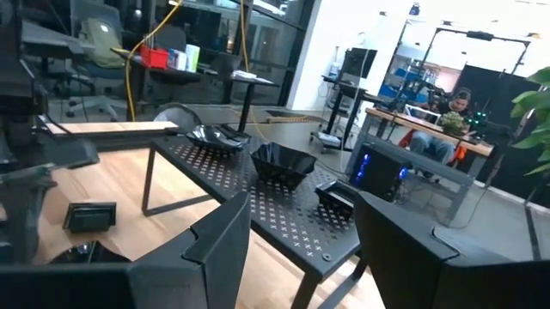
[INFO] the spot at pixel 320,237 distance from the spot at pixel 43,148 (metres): 0.270
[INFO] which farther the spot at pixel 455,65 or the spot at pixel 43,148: spot at pixel 455,65
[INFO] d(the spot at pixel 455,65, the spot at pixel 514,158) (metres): 1.528
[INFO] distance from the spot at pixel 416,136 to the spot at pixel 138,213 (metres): 3.571
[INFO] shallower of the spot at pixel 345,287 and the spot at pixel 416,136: spot at pixel 345,287
